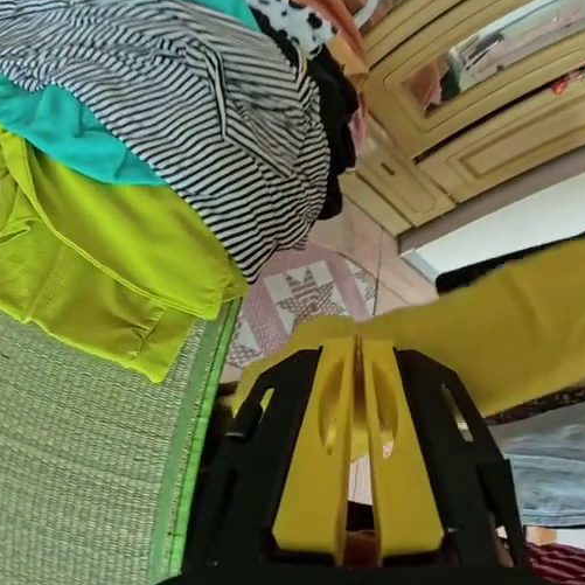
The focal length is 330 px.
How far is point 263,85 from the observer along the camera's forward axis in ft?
1.166

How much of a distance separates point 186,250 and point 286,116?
0.675ft

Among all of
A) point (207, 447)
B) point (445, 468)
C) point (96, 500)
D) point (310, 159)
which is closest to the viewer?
point (445, 468)

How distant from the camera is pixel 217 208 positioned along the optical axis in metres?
0.348

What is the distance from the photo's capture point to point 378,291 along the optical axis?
4.628 ft

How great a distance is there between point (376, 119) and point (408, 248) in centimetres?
70.1

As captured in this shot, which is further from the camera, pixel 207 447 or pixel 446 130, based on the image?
pixel 446 130

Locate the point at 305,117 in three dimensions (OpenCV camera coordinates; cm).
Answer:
(0.8, -22.3, 39.5)

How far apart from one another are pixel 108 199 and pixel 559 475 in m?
0.838

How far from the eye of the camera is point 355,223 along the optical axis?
1444 millimetres

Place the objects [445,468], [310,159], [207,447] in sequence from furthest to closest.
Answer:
[310,159] → [207,447] → [445,468]

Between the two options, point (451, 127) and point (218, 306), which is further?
point (451, 127)

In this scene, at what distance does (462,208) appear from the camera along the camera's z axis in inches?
52.86

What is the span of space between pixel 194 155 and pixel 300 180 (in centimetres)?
14.7

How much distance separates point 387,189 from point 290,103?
1.105 meters

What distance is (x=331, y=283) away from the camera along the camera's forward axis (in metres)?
1.192

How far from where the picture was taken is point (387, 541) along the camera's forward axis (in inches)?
2.01

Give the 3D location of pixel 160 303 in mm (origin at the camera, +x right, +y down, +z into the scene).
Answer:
(-127, 7, 308)

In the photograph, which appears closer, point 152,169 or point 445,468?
point 445,468

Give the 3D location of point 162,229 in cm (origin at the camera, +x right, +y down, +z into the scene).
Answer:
(-12.9, -6.5, 32.0)

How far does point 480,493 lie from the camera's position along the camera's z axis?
0.180ft

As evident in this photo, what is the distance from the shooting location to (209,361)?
327mm
